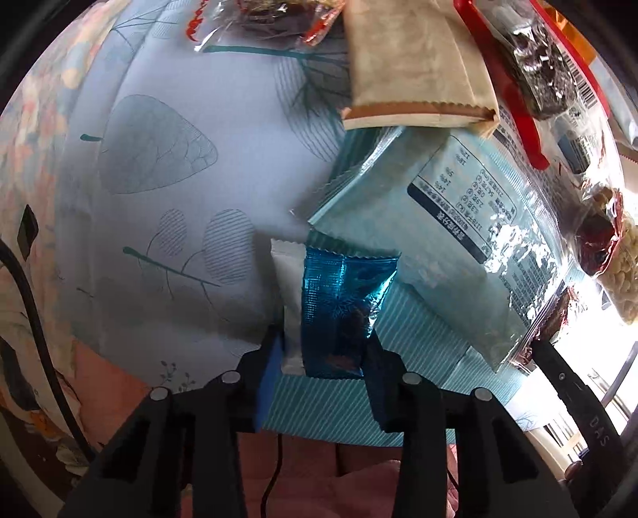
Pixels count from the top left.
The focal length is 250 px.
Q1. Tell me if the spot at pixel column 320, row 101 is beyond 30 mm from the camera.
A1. yes

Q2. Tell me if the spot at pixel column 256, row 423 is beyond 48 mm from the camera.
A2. yes

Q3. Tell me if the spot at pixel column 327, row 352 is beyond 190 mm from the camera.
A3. no

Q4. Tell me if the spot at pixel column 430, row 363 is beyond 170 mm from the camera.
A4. no

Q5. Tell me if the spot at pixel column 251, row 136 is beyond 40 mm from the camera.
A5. yes

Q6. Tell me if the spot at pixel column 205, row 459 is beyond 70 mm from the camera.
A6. no

